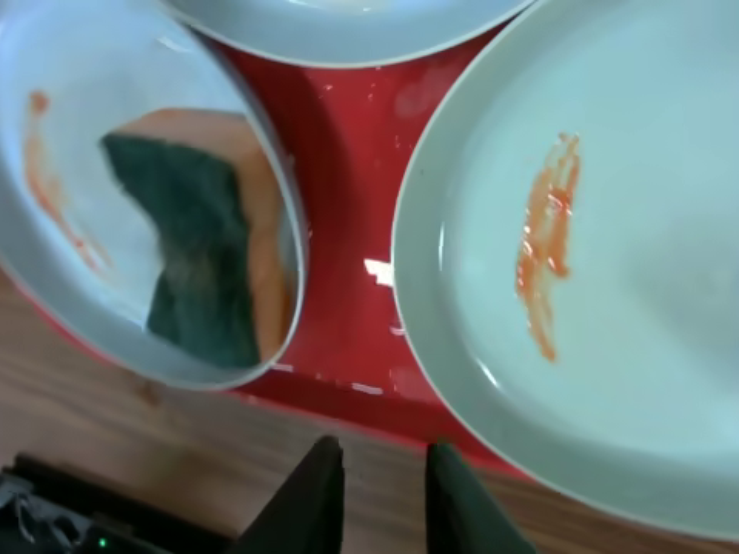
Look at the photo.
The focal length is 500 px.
<question>Estimate, in the real 3D scene, the distance from the spot at column 624, row 250 to the spot at column 50, row 447.</question>
<answer>The Euclidean distance from the spot at column 624, row 250 to the spot at column 50, row 447 measures 47.9 cm.</answer>
<question>Work out how far the spot at column 573, row 140 is from the camera's viewpoint.</question>
<answer>The z-distance from the camera to the spot at column 573, row 140 is 14.1 cm.</answer>
<question>Check: the spot at column 430, row 220 nearer than 34 cm to camera? Return a boolean.</question>
<answer>True</answer>
<question>How far is the spot at column 50, row 447 beyond the spot at column 670, row 379 as seen from the camera?</question>
<answer>The difference in camera distance, the spot at column 50, row 447 minus the spot at column 670, row 379, is 26.4 cm.</answer>
